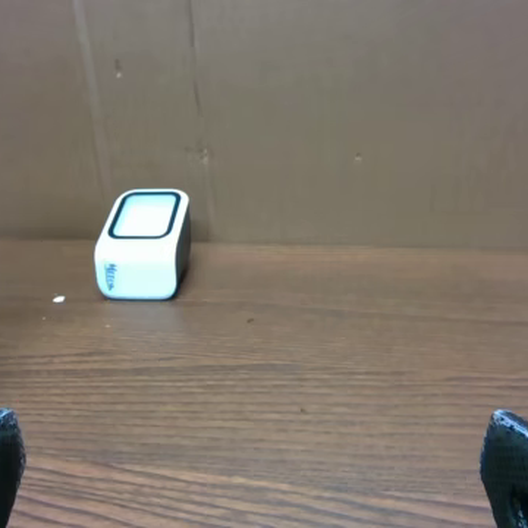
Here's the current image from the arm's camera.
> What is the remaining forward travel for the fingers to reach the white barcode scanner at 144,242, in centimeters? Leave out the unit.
40.2
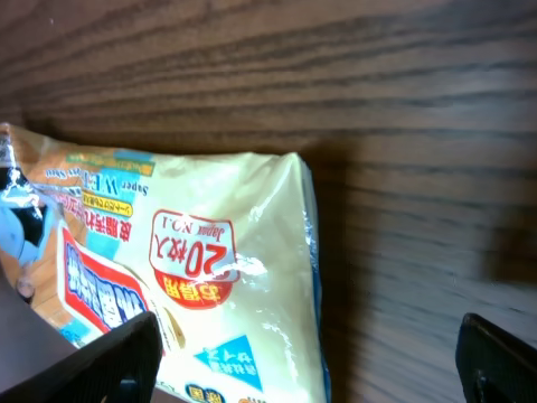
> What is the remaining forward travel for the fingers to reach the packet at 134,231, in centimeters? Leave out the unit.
5.0
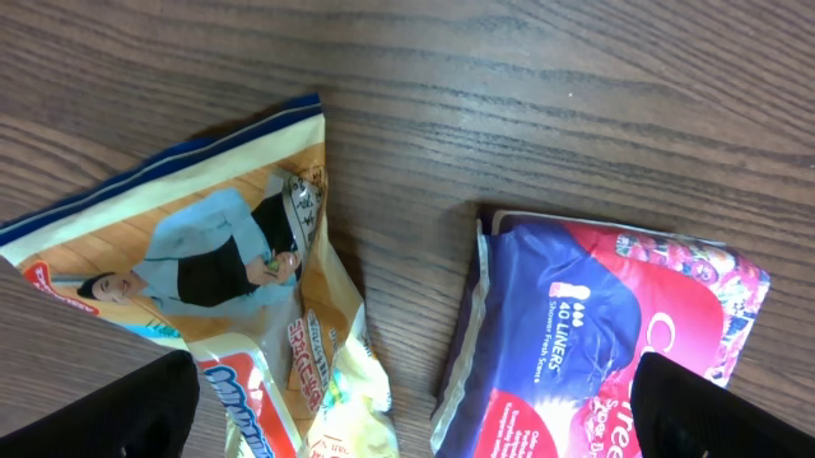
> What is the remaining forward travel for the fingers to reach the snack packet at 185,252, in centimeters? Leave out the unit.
5.4
